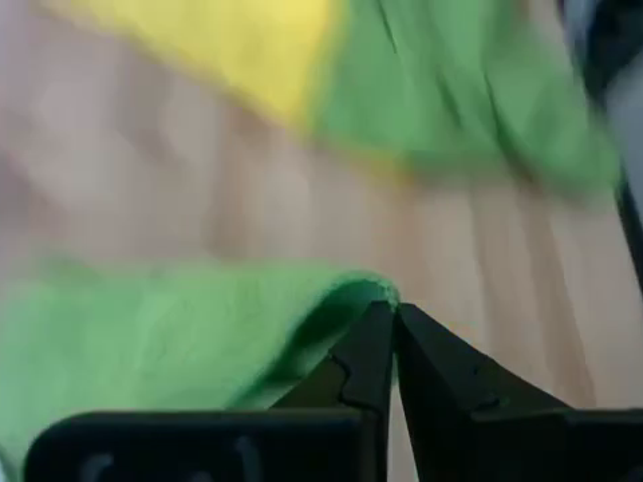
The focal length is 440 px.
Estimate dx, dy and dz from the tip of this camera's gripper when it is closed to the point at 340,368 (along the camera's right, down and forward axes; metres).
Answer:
(-0.015, 0.001, -0.038)

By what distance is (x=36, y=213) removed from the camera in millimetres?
290

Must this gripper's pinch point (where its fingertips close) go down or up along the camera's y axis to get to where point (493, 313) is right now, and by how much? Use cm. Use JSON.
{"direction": "down", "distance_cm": 3.2}

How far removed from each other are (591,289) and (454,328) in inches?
4.76

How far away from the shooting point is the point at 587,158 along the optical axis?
1.114 feet

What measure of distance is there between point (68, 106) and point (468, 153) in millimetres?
298

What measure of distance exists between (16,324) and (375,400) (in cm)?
27.6

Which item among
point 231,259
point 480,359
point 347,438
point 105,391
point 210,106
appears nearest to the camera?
point 347,438

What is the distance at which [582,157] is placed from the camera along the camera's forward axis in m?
0.337

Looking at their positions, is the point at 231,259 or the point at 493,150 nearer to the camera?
the point at 231,259

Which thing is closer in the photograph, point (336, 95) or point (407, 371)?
point (407, 371)

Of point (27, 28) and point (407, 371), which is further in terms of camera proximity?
point (27, 28)

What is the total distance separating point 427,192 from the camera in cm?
33.3

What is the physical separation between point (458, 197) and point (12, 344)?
12.16 inches

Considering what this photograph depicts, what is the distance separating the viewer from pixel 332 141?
33.8 cm

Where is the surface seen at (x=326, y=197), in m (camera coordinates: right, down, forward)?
(0.004, -0.032, 0.320)

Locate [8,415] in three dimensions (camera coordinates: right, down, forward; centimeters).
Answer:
(-16.9, 9.5, 24.5)

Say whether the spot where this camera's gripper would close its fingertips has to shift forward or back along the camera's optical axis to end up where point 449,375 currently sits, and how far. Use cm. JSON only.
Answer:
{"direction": "back", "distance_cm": 4.2}

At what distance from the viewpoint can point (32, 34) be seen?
0.340 meters

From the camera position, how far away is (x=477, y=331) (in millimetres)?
296

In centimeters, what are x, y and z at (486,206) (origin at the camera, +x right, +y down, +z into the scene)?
(13.1, -2.7, 33.4)

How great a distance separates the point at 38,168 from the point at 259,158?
145 mm

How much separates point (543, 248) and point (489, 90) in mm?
137

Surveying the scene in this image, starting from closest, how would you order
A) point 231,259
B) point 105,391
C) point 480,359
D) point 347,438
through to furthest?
point 347,438, point 480,359, point 105,391, point 231,259

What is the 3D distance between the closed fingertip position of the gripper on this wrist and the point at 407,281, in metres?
0.200

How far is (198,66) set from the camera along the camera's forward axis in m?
0.345

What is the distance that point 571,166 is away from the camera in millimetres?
335
